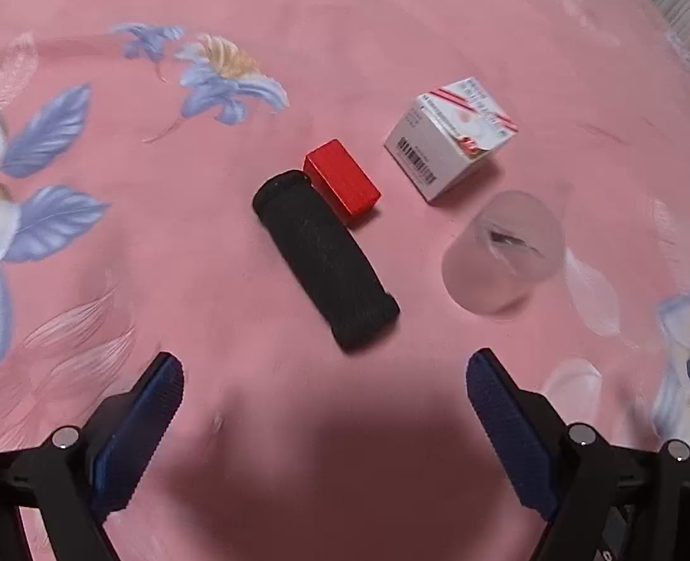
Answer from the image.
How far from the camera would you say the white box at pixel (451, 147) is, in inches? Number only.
6.9
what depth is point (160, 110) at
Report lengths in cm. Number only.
18.9
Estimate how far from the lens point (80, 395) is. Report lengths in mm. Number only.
141
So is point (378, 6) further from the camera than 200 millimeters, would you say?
Yes.
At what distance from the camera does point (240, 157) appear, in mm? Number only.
194
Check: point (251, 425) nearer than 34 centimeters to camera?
Yes.
